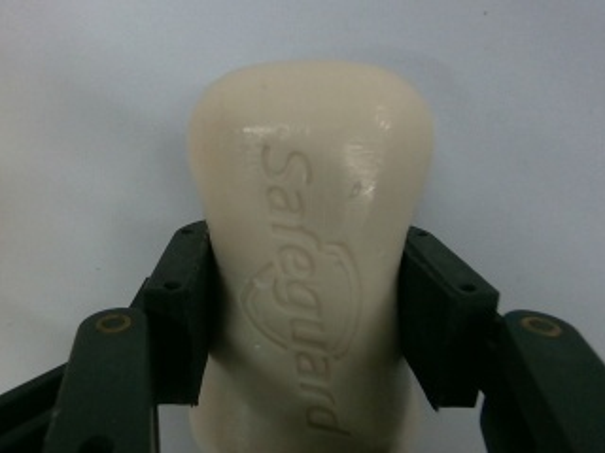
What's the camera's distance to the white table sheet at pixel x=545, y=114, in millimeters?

Around 105 millimeters.

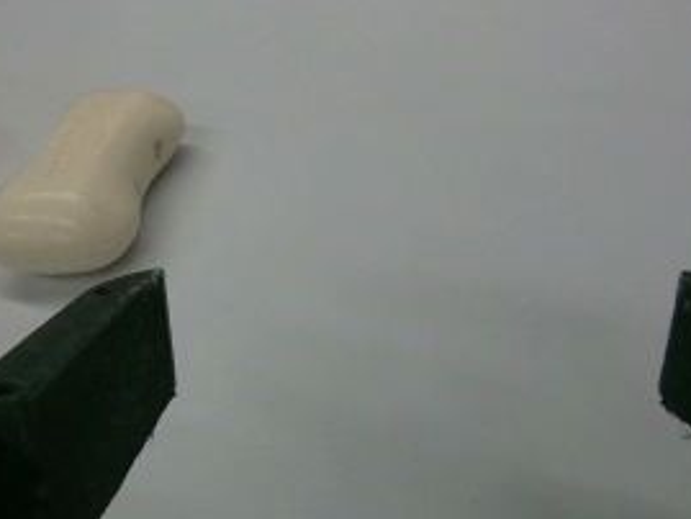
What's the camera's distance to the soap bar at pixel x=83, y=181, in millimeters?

Around 184 millimeters.

